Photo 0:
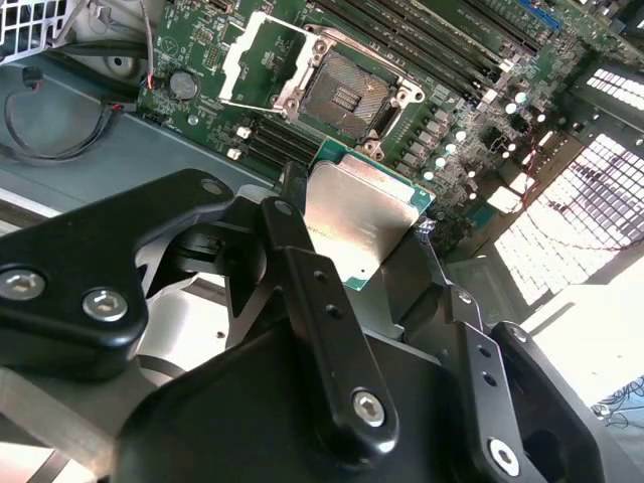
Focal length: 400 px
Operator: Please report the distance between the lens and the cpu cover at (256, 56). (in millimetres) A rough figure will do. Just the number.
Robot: 291
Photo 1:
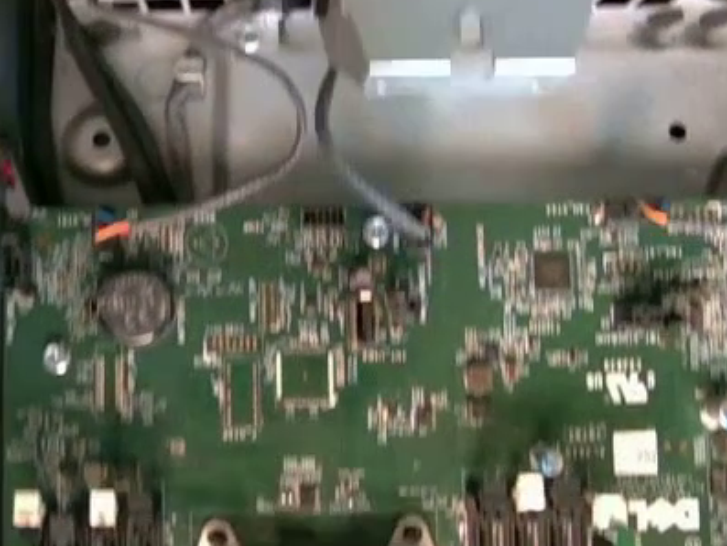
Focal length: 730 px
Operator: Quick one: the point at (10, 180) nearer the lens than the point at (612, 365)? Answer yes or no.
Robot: yes
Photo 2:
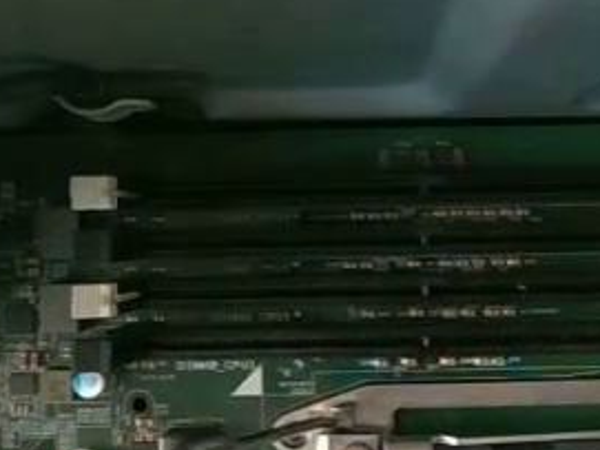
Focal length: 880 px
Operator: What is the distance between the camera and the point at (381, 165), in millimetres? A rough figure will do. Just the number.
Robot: 182
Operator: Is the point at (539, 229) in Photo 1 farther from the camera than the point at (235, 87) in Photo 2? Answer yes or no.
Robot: yes
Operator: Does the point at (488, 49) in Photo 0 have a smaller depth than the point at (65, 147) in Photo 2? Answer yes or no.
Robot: no
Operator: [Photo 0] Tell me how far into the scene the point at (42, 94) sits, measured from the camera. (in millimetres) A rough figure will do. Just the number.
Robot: 273
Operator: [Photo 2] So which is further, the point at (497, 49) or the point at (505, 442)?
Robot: point at (505, 442)
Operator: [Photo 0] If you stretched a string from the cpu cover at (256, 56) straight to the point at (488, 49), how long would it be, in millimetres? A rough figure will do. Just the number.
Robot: 167
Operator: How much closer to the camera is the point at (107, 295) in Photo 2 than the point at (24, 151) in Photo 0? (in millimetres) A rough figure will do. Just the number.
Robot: 53
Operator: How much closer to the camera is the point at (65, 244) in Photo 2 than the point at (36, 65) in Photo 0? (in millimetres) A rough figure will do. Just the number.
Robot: 112
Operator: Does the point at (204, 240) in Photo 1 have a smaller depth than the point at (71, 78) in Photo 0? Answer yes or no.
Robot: yes
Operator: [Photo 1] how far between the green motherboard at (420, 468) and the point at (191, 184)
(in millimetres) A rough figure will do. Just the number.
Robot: 113
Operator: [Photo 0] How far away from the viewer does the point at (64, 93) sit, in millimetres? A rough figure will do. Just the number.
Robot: 292
